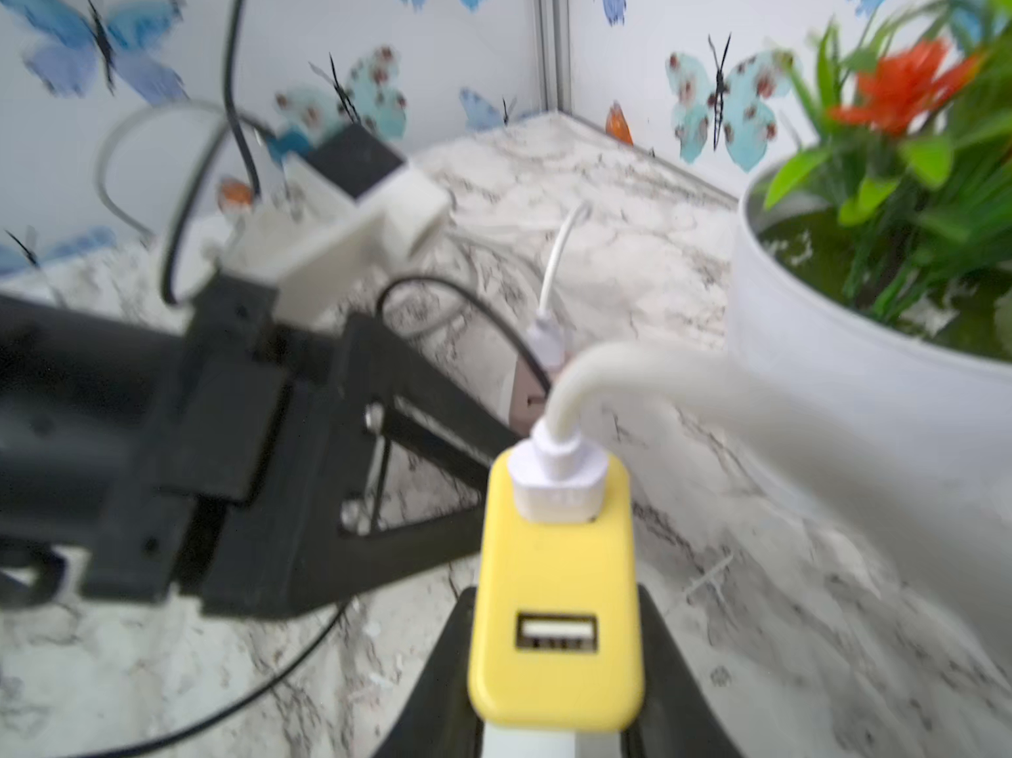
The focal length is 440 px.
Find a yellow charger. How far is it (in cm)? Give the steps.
Location: (554, 649)
Edges: (478, 587), (637, 595)
Apparent span = sqrt((637 - 478)^2 + (595 - 587)^2) = 159 px
Actual span: about 2.6 cm
Distance from the camera = focal length * actual span / apparent span = 440 * 2.6 / 159 = 7.2 cm
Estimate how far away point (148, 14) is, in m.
0.408
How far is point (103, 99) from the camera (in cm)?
42.4
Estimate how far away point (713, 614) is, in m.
0.179
